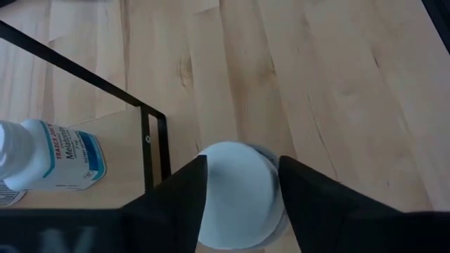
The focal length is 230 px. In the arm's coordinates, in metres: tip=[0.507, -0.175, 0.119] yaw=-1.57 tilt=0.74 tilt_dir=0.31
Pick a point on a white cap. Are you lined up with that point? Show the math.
White cap: at (235, 193)
Spot straight below the gripper: (247, 168)
Offset right in the picture: about -0.005 m
Offset up in the picture: about -0.012 m
Picture right, in the arm's axes = (cos(yaw), sin(yaw)) = (cos(-1.57), sin(-1.57)) = (0.001, -1.000)
Picture up, in the arm's axes = (-sin(yaw), cos(yaw)) = (1.000, 0.001)
Move = offset right * picture right + offset up * picture up = -0.005 * (0.001, -1.000) + (-0.012) * (1.000, 0.001) = (-0.012, 0.005) m
Goal = tip + move = (0.507, -0.175) + (-0.012, 0.005) = (0.495, -0.170) m
Distance to move = sqrt((-0.012)^2 + 0.005^2) = 0.013 m
Lined up (within 0.02 m)? 0.013 < 0.02, so yes
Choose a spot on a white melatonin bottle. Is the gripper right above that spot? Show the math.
White melatonin bottle: at (49, 154)
Spot straight below the gripper: (247, 168)
Offset right in the picture: about -0.146 m
Offset up in the picture: about 0.017 m
Picture right, in the arm's axes = (cos(yaw), sin(yaw)) = (cos(-1.57), sin(-1.57)) = (0.001, -1.000)
Picture up, in the arm's axes = (-sin(yaw), cos(yaw)) = (1.000, 0.001)
Move = offset right * picture right + offset up * picture up = -0.146 * (0.001, -1.000) + 0.017 * (1.000, 0.001) = (0.017, 0.146) m
Goal = tip + move = (0.507, -0.175) + (0.017, 0.146) = (0.524, -0.029) m
Distance to move = sqrt(0.017^2 + 0.146^2) = 0.147 m
Lined up (within 0.02 m)? 0.147 >= 0.02, so no
